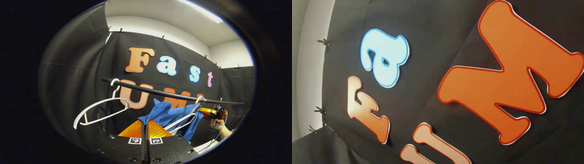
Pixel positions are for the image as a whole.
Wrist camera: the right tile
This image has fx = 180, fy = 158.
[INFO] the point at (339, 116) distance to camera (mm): 842
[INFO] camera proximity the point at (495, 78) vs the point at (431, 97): point at (495, 78)
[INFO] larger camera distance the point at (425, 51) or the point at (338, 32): point at (338, 32)
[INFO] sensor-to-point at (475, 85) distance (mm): 485
